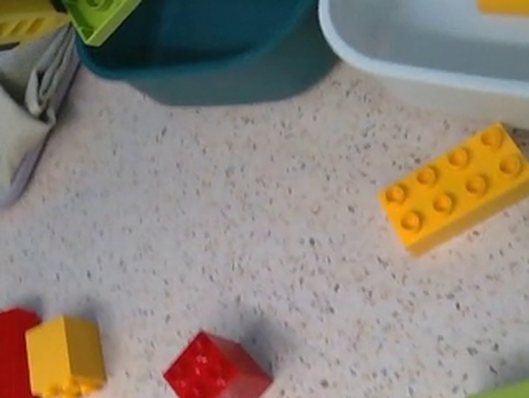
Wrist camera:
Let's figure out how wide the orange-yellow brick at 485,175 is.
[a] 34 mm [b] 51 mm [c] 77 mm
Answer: a
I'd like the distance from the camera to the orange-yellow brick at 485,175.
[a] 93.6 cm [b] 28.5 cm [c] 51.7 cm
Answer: b
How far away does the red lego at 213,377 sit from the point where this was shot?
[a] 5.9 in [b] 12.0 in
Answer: b
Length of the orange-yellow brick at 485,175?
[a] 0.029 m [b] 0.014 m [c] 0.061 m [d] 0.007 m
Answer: c
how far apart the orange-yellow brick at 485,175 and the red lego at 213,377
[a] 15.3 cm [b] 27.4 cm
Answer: a
